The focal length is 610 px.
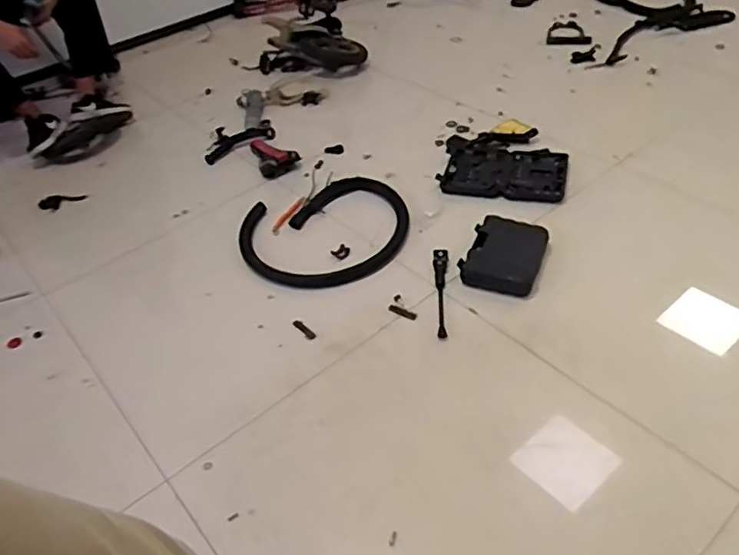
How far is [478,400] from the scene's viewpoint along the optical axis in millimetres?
1323

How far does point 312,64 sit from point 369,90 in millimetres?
294

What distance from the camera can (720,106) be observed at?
7.232 ft

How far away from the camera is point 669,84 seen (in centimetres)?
235.8

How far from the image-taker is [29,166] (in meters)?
1.99

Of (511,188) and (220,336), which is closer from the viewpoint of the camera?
(220,336)

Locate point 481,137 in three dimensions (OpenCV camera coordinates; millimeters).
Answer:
(391, -490, 2142)

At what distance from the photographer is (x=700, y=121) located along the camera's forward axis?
216.1cm

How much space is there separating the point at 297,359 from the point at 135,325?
1.414 ft

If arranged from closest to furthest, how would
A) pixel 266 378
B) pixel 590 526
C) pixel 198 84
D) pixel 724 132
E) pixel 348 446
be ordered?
pixel 590 526 < pixel 348 446 < pixel 266 378 < pixel 724 132 < pixel 198 84

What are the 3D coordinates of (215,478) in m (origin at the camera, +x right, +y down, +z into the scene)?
(-0.306, 0.400, 1.219)

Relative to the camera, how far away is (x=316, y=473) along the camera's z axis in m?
1.22

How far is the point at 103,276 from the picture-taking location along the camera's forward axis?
5.434 ft

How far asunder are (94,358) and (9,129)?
1.16 metres

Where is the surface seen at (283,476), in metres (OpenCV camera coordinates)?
(-0.170, 0.396, 1.216)

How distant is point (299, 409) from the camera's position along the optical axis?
4.420ft

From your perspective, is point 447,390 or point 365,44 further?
point 365,44

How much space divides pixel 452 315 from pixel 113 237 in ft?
3.37

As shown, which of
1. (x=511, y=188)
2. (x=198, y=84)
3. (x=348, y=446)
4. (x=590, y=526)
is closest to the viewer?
(x=590, y=526)

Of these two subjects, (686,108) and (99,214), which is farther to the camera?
(686,108)

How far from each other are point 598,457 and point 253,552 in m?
0.67

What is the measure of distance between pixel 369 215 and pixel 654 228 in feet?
2.80

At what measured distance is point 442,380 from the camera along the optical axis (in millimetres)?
1382
